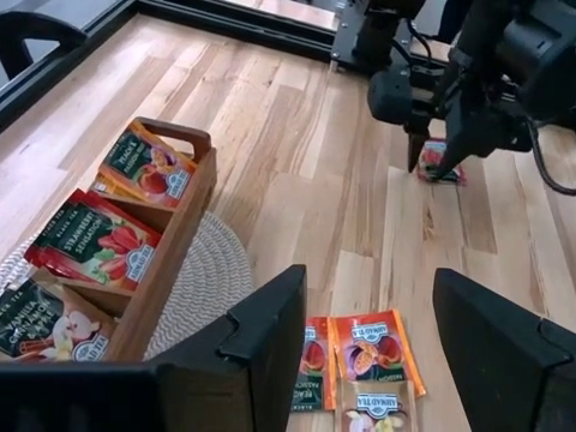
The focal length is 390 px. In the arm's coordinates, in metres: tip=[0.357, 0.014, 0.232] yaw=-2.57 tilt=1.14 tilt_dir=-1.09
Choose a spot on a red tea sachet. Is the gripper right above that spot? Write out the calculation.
Red tea sachet: at (373, 353)
Going straight down, the gripper lands: below the image
Gap right in the image ≈ 0.058 m
Gap up in the image ≈ 0.086 m
Image right, in the arm's axes = (cos(yaw), sin(yaw)) = (cos(-2.57), sin(-2.57)) = (-0.841, -0.541)
Image up, in the arm's axes = (-sin(yaw), cos(yaw)) = (0.541, -0.841)
Move = gap right × image right + gap up × image up = 0.058 × (-0.841, -0.541) + 0.086 × (0.541, -0.841) = (-0.002, -0.104) m
New position = tip + move = (0.357, 0.014) + (-0.002, -0.104) = (0.355, -0.090) m
Distance to move = √((-0.002)² + (-0.104)²) = 0.104 m
Lined up (within 0.02 m)? 0.104 ≥ 0.02, so no
